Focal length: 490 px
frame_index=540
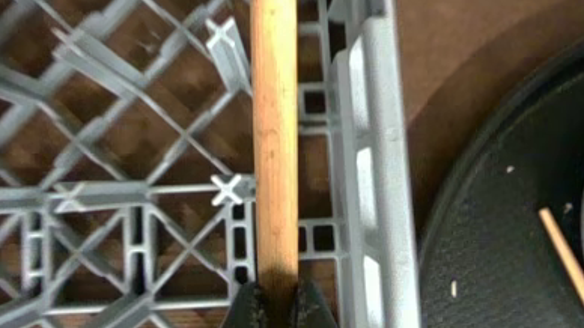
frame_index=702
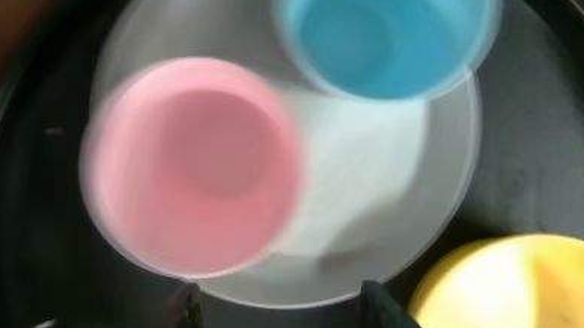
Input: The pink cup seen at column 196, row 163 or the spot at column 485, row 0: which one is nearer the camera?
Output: It's the spot at column 485, row 0.
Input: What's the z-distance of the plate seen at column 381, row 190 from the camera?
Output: It's 26.2 cm away.
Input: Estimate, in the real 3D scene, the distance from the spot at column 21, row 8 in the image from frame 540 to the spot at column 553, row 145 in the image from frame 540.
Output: I get 29.0 cm.
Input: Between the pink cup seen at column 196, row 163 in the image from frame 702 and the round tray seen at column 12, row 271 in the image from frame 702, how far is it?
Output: Roughly 11.5 cm in a straight line.
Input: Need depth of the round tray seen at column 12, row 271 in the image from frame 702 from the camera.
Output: 25.9 cm, roughly.
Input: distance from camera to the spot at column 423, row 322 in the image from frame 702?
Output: I'd say 22.3 cm.
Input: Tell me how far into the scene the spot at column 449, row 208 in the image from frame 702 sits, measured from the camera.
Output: About 24.6 cm from the camera.
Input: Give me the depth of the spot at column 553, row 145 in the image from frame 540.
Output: 26.0 cm, roughly.
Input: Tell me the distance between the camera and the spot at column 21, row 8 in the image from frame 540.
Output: Its depth is about 25.0 cm.
